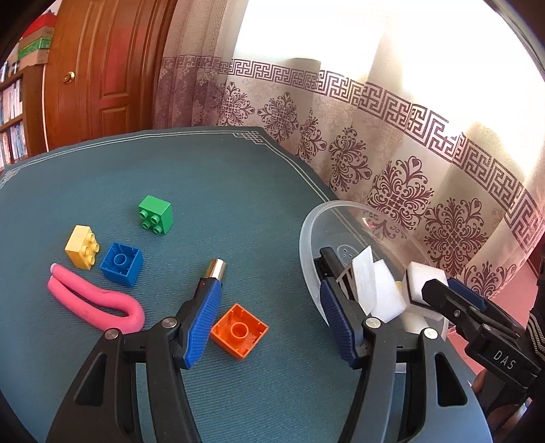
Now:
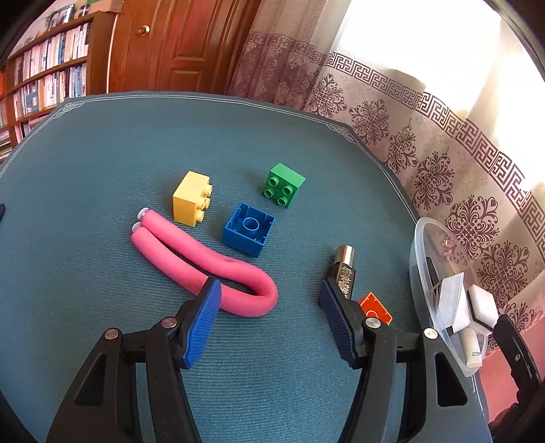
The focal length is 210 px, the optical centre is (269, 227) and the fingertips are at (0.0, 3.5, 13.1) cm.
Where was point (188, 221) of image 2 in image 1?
[84, 266]
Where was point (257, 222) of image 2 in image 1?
[125, 256]
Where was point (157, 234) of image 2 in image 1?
[63, 282]
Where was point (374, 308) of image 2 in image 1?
[243, 319]
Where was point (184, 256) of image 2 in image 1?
[79, 295]
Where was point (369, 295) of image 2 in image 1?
[234, 307]
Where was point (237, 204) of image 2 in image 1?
[111, 244]
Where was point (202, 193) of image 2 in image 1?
[84, 241]
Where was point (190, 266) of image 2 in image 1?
[83, 301]
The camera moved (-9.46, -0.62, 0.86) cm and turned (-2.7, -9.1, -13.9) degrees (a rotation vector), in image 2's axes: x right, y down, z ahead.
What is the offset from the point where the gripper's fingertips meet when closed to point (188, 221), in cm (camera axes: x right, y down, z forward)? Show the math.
In image 1: (84, 266)
Lens distortion: too large to triangulate
Depth by eye ≈ 16.1 cm
Right of the camera ≈ -6.5 cm
Down from the camera ≈ -0.5 cm
From the fingertips = (right, down, depth) - fingertips = (-6.5, -0.5, 16.1) - (0.0, 3.5, 13.1) = (-6.5, -4.0, 3.0) cm
Between the fingers? no
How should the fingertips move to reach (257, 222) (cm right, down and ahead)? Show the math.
In image 1: (125, 256)
Lens distortion: too large to triangulate
Depth by eye ≈ 16.2 cm
Right of the camera = (x - centre x) * depth / focal length = (257 - 269) * 16.2 / 210 = -0.9 cm
Down from the camera = (y - centre y) * depth / focal length = (222 - 227) * 16.2 / 210 = -0.4 cm
From the fingertips = (right, down, depth) - fingertips = (-0.9, -0.4, 16.2) - (0.0, 3.5, 13.1) = (-0.9, -3.9, 3.1) cm
Between the fingers? no
